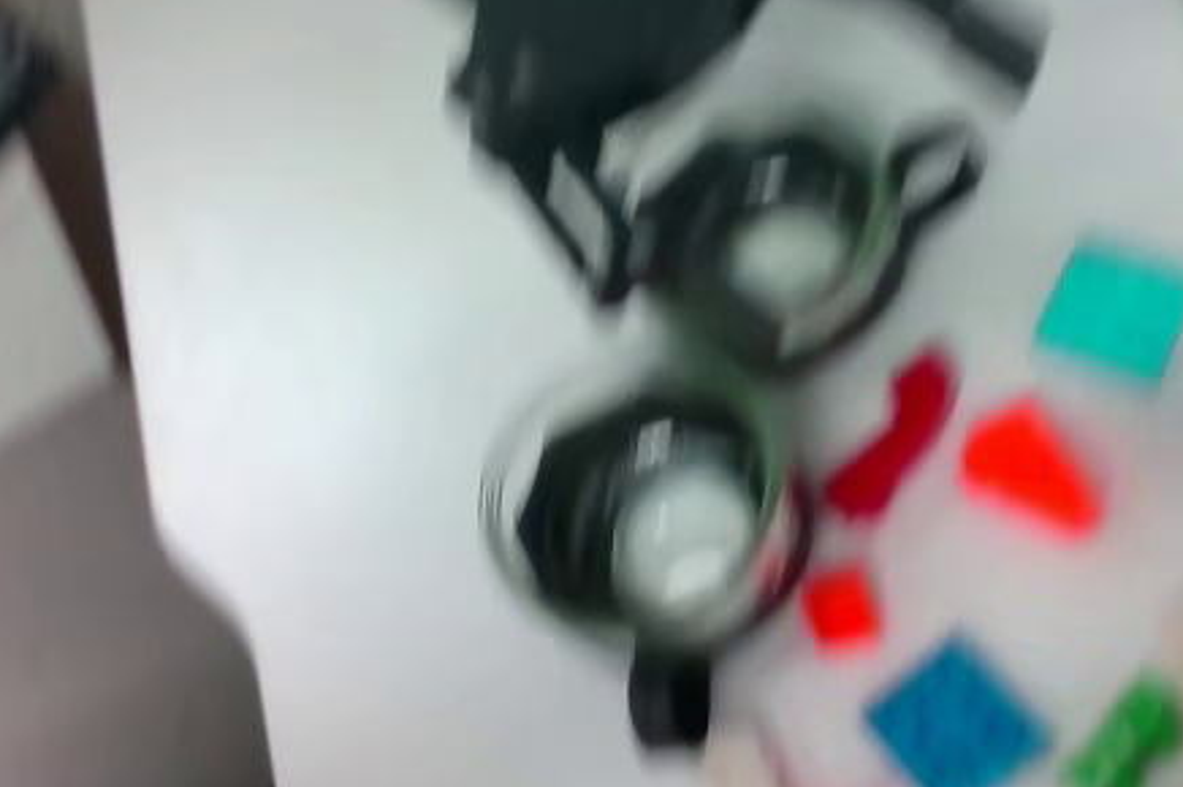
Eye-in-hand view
From the point of view of a person staring straight into this camera, is the red block at (1016, 462) toward their right or left? left
Hooking the red block at (1016, 462) and towing it leftward across the picture would take it which way, away from the centre or toward the centre? toward the centre
